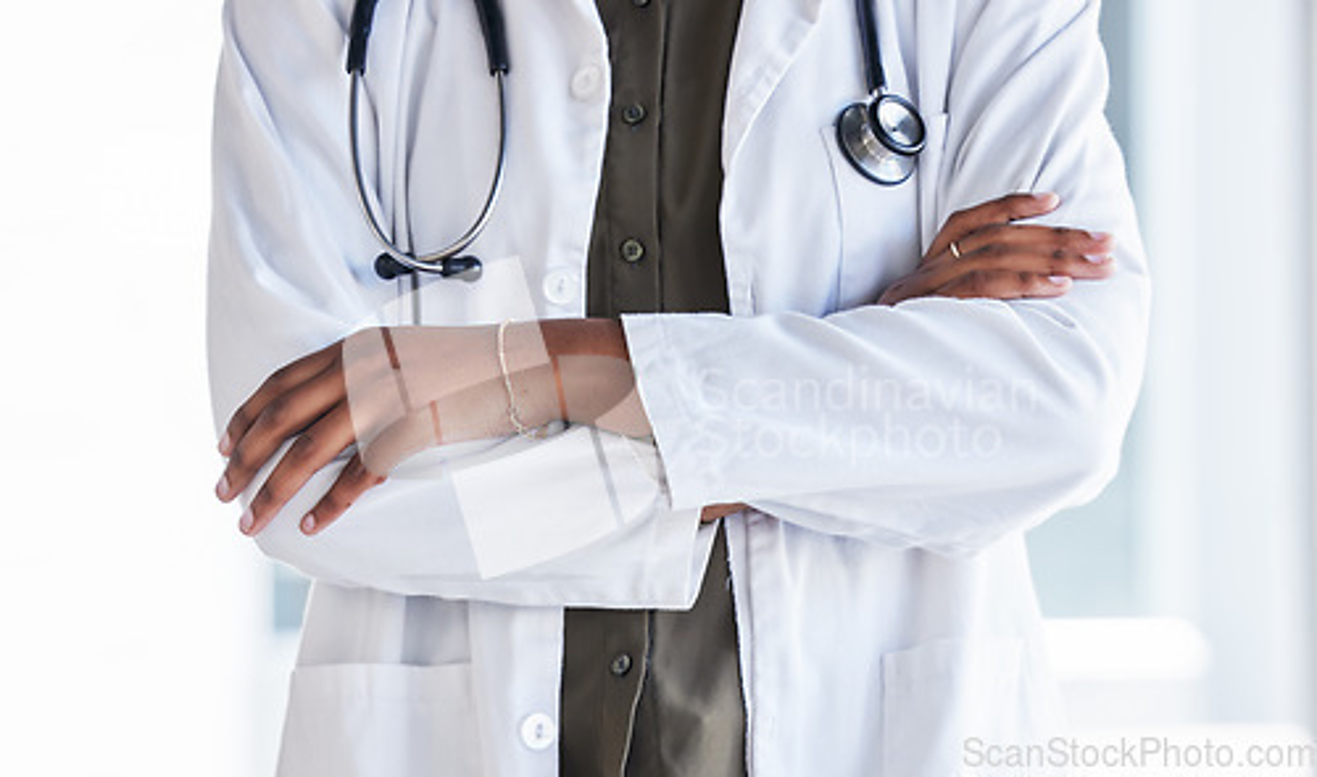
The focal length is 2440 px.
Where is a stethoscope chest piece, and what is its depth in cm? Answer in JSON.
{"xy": [883, 138], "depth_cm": 118.7}
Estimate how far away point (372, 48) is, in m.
1.237
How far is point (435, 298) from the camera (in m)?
1.198
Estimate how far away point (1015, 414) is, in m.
1.121
